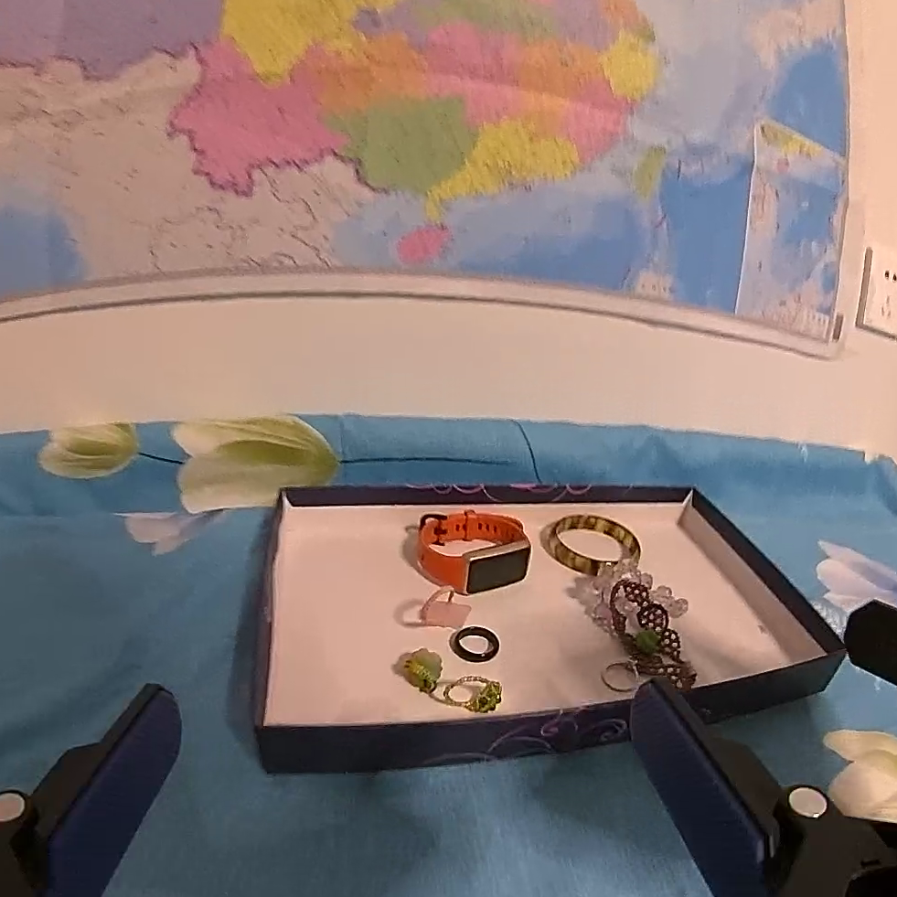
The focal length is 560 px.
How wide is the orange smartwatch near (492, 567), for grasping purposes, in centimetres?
Around 6.2 centimetres.

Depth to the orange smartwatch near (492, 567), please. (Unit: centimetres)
Around 30.5 centimetres.

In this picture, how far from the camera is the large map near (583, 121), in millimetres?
Around 318 millimetres.

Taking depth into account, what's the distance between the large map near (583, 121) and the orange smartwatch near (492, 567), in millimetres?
Around 330 millimetres.

